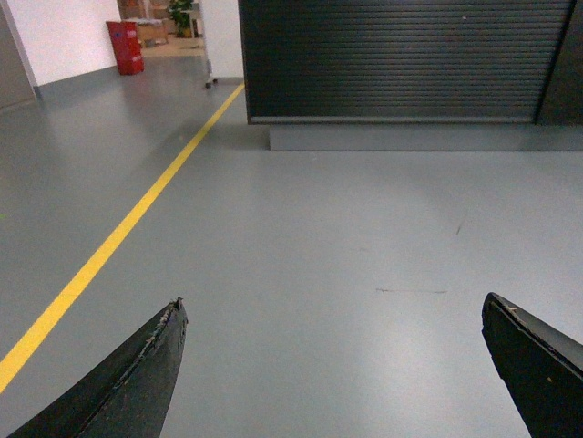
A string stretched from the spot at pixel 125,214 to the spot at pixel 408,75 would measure 128 centimetres.
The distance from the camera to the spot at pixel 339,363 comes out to 80 centimetres.
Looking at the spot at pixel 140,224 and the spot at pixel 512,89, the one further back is the spot at pixel 512,89.
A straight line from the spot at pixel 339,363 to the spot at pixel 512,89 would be 143 centimetres long.
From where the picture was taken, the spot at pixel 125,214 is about 139 centimetres away.
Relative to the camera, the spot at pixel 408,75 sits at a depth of 155 centimetres.
